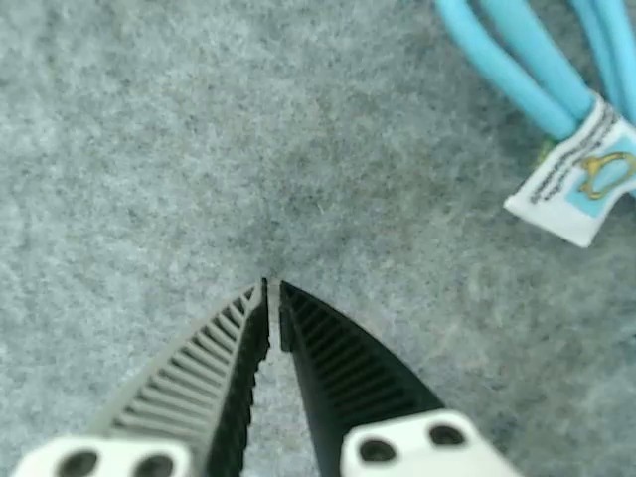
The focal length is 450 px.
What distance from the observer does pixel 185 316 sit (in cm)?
14.8

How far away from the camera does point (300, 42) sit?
0.124 m

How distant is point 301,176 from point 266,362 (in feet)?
0.213

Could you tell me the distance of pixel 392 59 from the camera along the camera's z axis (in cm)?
12.6

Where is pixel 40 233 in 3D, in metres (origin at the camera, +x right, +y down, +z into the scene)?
(-0.084, -0.002, 0.139)

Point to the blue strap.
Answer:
(537, 53)

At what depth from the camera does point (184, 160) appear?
133mm

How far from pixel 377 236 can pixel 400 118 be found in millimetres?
36

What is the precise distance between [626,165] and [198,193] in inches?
4.46

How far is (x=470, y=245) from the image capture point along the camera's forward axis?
0.470 feet

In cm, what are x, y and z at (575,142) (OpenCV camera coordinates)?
(6.1, -2.3, 10.6)

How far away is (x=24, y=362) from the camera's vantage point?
15.2cm

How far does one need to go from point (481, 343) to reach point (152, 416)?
10.8 cm

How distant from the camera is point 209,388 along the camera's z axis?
10.0 cm

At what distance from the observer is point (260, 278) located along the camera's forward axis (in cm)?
14.3

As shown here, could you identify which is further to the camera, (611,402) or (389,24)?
(611,402)

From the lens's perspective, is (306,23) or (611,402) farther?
(611,402)
